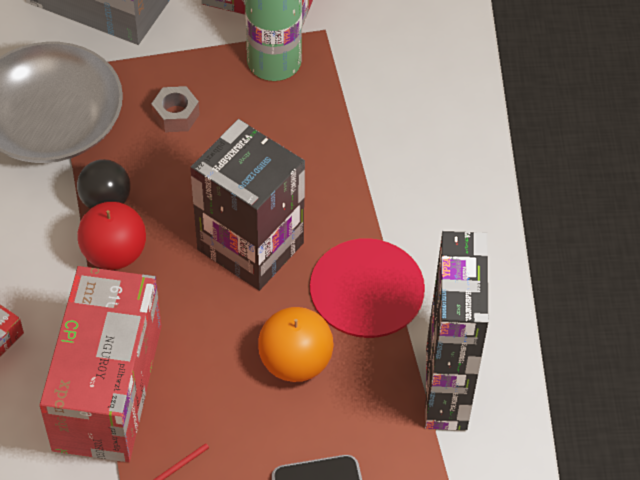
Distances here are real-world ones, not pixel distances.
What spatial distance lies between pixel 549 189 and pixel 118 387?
1355 millimetres

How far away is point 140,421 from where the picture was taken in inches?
54.86

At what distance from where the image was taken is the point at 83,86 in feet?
5.195

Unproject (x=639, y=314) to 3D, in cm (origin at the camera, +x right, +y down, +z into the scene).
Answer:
(47.1, 11.0, 243.1)

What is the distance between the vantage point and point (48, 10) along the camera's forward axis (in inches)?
64.90

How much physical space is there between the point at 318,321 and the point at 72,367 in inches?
8.29

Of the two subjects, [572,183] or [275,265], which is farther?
[572,183]

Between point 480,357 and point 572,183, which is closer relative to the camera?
point 480,357

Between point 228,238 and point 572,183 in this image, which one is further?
point 572,183

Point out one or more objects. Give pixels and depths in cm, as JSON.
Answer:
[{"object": "bowl", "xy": [55, 101], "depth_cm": 157.8}]

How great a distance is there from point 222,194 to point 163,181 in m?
0.165

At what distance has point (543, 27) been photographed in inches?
107.81

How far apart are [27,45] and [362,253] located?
38.6 centimetres

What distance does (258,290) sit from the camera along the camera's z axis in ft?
4.812

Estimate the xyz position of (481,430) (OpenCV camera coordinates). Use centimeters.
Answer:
(13.7, 16.2, 139.7)

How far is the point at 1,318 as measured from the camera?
1.420 metres

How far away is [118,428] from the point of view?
132.1 cm

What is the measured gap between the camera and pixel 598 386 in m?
2.362
